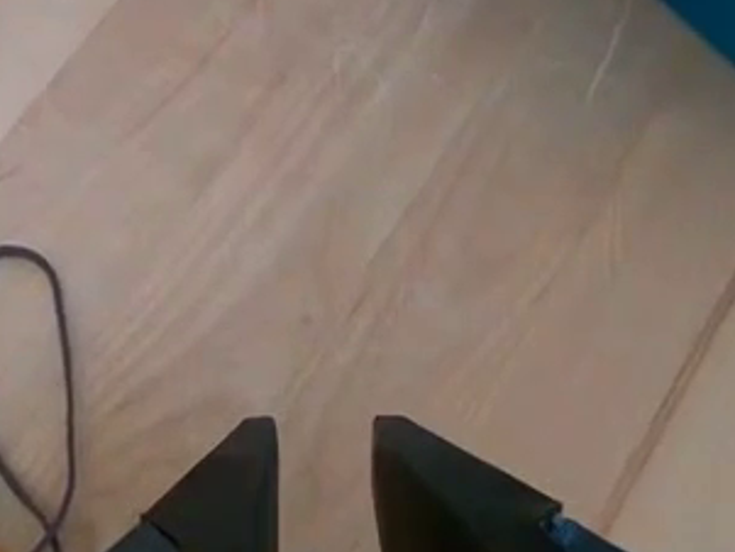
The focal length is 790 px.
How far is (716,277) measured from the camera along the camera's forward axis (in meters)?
0.252

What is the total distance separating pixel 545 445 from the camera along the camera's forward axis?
22.5cm

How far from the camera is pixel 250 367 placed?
0.199 metres

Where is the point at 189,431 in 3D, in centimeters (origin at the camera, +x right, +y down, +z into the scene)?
(-4.4, 3.9, 19.1)

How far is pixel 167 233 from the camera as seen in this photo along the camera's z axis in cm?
19.6

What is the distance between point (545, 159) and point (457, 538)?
17.8 cm

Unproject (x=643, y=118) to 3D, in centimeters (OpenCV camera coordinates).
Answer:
(8.0, -4.6, 25.1)

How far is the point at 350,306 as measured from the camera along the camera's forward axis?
21.1cm

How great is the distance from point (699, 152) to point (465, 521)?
0.695ft

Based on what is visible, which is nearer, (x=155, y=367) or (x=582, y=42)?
(x=155, y=367)

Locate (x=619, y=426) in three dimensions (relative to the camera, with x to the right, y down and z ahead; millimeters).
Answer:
(70, 43, 234)

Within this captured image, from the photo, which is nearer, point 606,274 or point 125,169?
point 125,169

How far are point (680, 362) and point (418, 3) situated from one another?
12.7 centimetres

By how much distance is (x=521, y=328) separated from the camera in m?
0.227

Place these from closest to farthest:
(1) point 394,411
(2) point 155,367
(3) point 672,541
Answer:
(2) point 155,367
(1) point 394,411
(3) point 672,541

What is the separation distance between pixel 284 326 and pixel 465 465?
0.389ft

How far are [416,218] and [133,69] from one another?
0.277 feet

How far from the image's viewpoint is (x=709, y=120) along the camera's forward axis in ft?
0.852

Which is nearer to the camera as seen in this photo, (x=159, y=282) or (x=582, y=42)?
(x=159, y=282)

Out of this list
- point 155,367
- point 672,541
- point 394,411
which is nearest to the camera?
point 155,367

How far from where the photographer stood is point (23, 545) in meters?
0.173

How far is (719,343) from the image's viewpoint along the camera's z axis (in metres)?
0.249
